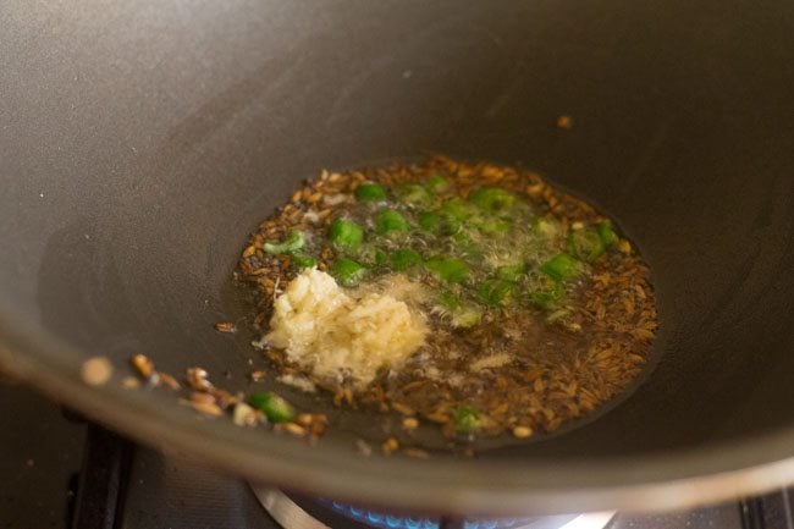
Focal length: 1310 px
the grated ginger camera depth	23.5 cm
camera range to the green chilli piece located at [492, 199]	27.1 cm
measured depth of the spot at pixel [434, 15]	27.0 cm
nearer the camera, the spot at pixel [77, 167] or the spot at pixel [494, 23]	The spot at pixel [77, 167]
